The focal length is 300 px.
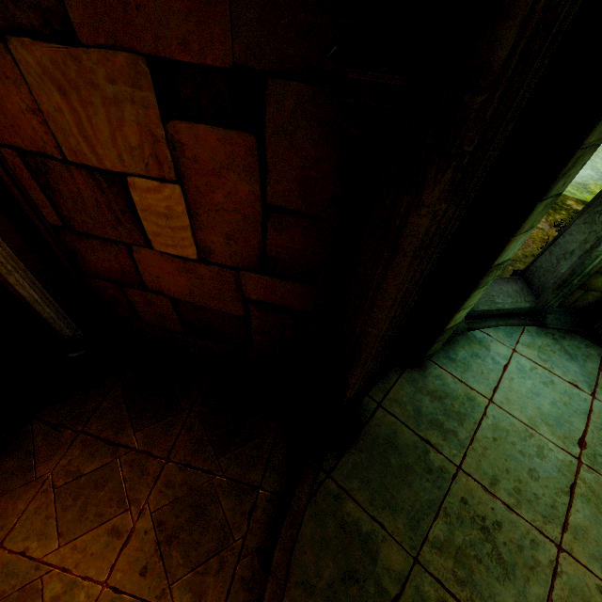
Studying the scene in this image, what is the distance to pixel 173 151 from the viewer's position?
2.01 meters

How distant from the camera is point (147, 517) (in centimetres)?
315

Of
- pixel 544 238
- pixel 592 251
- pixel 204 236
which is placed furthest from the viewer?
pixel 544 238

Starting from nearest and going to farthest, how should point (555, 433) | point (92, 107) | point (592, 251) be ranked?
point (92, 107), point (555, 433), point (592, 251)

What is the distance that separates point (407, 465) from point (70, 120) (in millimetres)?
4531

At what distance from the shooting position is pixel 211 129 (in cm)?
183

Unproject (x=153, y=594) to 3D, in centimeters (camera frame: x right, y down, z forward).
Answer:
(-137, 272, 279)

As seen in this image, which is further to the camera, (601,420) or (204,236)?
(601,420)

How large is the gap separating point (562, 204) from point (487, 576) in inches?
334

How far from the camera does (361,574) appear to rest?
9.62 feet

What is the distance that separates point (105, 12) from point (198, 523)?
413 centimetres

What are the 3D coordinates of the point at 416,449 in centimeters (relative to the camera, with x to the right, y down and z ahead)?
(142, 183, 371)

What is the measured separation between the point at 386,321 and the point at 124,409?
3542mm

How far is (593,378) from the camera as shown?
14.9 ft

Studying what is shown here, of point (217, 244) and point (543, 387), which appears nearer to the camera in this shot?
point (217, 244)

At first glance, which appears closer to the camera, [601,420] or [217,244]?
[217,244]

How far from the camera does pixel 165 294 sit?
10.9 ft

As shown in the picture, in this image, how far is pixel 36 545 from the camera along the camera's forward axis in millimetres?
2957

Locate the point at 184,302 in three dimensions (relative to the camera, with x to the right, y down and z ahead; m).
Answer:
(-1.28, 0.02, 3.32)

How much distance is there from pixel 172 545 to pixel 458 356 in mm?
4356

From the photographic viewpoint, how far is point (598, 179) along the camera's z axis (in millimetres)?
8727

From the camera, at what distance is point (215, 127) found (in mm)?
1817

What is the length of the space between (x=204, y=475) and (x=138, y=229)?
275 centimetres
